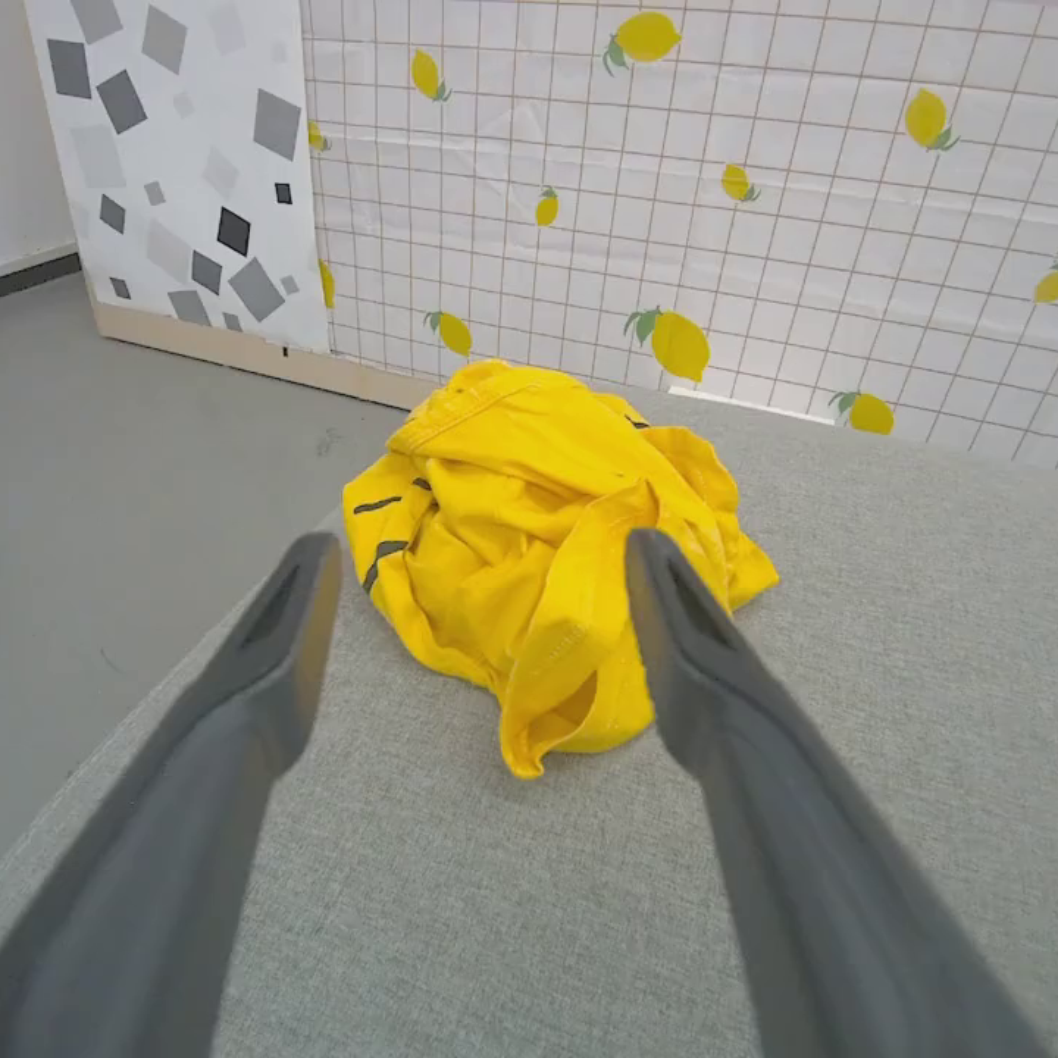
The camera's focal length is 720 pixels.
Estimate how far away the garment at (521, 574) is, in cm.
30.5
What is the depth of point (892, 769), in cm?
24.9
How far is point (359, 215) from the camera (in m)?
1.09
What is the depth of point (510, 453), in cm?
30.1
